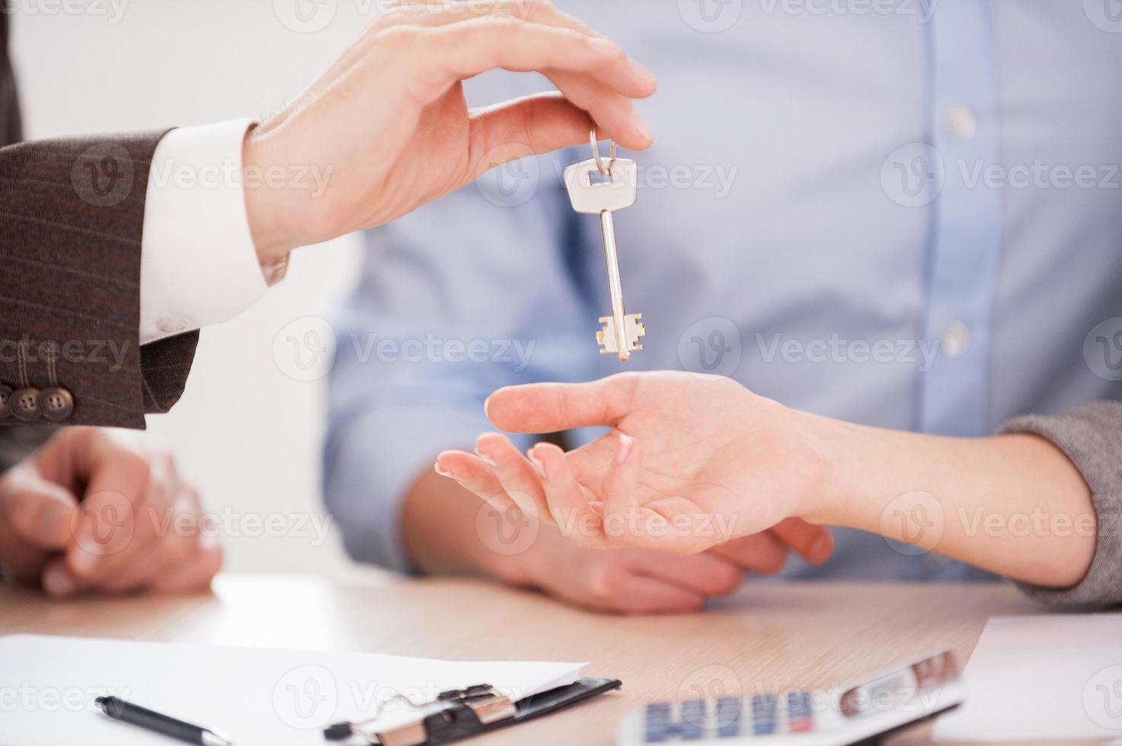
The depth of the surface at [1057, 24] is 0.885 metres.
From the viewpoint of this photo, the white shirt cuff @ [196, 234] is 0.634 metres away.
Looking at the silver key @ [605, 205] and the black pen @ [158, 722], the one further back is the silver key.
